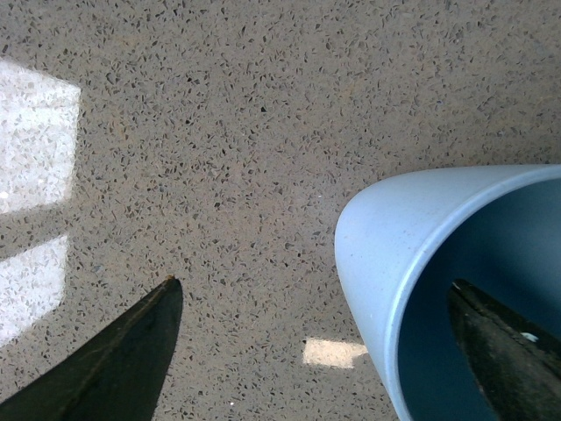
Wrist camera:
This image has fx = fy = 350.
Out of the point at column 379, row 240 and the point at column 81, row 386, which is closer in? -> The point at column 81, row 386
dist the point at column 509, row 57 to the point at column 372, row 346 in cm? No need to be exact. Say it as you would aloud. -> Seventeen centimetres
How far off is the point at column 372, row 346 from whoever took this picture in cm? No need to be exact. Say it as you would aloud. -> Eight centimetres
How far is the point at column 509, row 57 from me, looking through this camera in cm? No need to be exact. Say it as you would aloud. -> Seventeen centimetres
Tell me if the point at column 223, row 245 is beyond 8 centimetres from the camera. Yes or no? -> Yes
